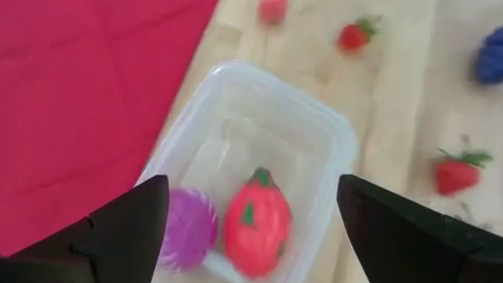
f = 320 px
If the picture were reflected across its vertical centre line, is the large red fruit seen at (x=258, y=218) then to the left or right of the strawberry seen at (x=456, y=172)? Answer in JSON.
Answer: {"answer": "right"}
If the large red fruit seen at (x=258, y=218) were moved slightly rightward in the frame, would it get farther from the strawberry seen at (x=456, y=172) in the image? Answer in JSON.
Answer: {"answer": "no"}
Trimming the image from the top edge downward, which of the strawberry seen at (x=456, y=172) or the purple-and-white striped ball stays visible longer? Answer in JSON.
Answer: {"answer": "the purple-and-white striped ball"}
